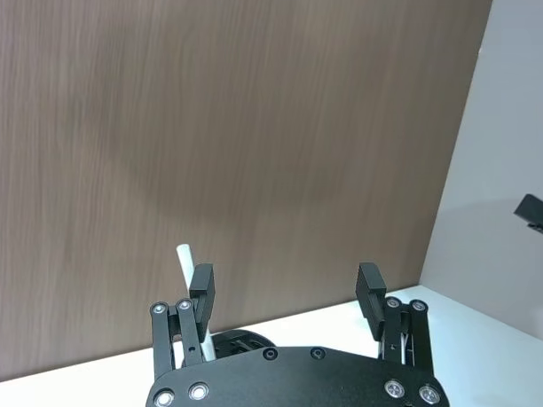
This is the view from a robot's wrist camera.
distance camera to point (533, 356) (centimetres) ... 62.0
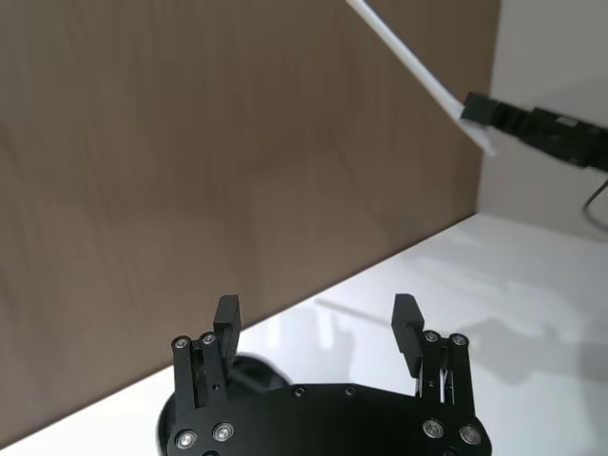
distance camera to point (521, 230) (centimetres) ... 71.5
